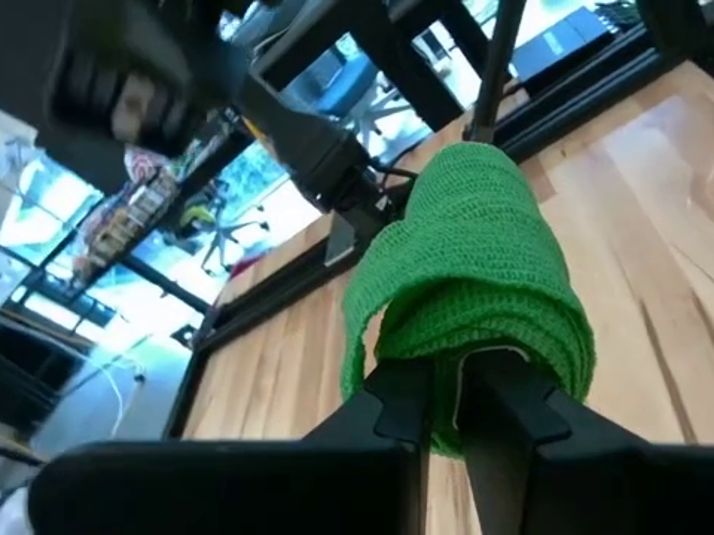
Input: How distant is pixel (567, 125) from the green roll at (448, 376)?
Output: approximately 18.0 inches
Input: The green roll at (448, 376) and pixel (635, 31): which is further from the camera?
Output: pixel (635, 31)
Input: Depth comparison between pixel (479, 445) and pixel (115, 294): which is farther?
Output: pixel (115, 294)
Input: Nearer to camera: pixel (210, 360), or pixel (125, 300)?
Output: pixel (210, 360)
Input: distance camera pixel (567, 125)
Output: approximately 18.6 inches
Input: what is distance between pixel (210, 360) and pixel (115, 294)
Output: approximately 148.5 inches
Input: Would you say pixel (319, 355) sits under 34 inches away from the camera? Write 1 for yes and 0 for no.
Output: 1
